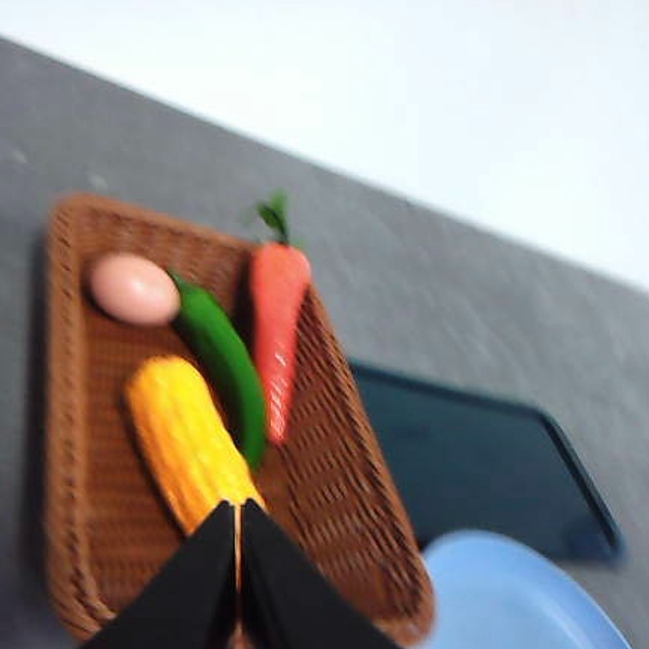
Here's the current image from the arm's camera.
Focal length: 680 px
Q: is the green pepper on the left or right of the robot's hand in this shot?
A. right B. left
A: B
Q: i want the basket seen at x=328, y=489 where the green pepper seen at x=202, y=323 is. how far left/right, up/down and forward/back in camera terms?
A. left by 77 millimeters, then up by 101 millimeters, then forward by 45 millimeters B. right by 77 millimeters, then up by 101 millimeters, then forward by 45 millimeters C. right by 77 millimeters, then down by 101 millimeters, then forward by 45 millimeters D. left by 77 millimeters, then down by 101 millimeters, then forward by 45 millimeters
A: A
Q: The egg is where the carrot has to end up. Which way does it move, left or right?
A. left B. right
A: A
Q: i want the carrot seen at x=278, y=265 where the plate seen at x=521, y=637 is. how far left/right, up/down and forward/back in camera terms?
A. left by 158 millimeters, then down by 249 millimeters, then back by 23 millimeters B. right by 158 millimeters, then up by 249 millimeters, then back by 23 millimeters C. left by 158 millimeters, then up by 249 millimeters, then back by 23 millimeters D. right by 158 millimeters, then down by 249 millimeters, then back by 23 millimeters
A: D
